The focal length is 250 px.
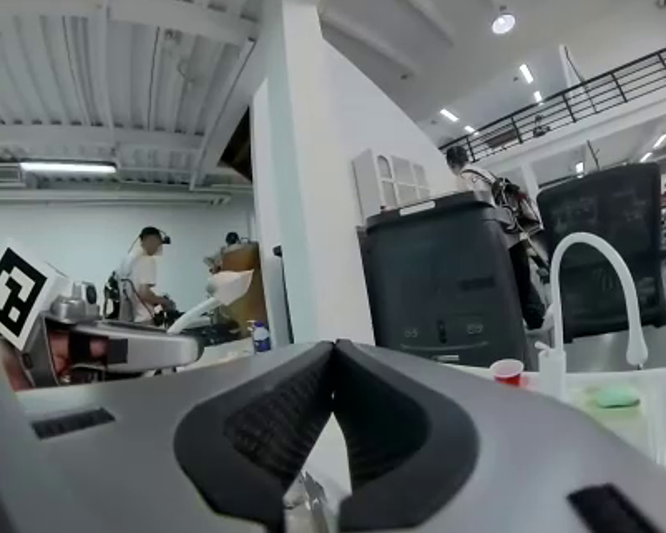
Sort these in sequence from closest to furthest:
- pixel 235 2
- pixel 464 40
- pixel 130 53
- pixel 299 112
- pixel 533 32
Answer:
pixel 299 112
pixel 235 2
pixel 130 53
pixel 533 32
pixel 464 40

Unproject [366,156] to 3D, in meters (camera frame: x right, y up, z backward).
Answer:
(0.322, 1.054, -2.252)

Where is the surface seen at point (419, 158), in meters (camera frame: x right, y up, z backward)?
(1.149, 1.400, -2.987)

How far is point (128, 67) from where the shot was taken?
131.7 centimetres

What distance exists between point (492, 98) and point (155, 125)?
6.528 meters

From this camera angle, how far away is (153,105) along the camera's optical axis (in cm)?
186.5

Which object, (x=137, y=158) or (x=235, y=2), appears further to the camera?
(x=137, y=158)

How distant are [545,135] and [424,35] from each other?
328.8 cm

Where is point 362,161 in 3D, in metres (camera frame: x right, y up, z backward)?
(0.292, 1.015, -2.286)

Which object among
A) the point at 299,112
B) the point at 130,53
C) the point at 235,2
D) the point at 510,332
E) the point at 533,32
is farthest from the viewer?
the point at 533,32

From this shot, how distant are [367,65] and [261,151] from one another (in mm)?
4723

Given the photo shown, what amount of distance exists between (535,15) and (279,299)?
655.3 centimetres

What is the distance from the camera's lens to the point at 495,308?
787 mm

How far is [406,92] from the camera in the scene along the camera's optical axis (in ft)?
17.466

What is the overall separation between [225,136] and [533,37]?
6.019 metres

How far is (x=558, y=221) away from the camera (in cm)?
70.6

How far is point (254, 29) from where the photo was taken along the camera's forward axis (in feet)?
4.009

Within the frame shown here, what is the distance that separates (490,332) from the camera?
0.798 meters

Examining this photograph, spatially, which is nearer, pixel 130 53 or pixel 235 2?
pixel 235 2

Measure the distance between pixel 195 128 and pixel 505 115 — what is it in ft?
20.506

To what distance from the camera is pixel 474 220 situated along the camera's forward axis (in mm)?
803

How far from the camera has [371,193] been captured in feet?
7.318

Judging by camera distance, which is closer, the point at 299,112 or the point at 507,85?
the point at 299,112
